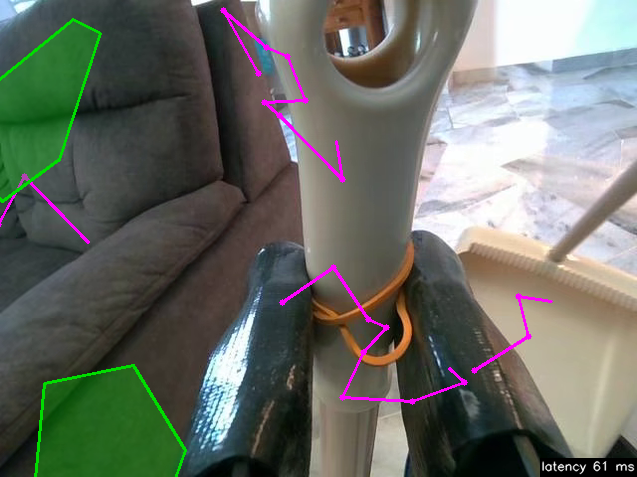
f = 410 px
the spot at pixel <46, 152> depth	933 mm
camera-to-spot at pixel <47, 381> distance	534 mm
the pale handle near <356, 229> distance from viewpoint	69 mm
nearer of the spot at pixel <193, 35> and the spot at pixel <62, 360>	the spot at pixel <62, 360>
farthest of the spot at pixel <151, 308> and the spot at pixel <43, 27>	the spot at pixel <43, 27>
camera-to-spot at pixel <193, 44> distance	774 mm
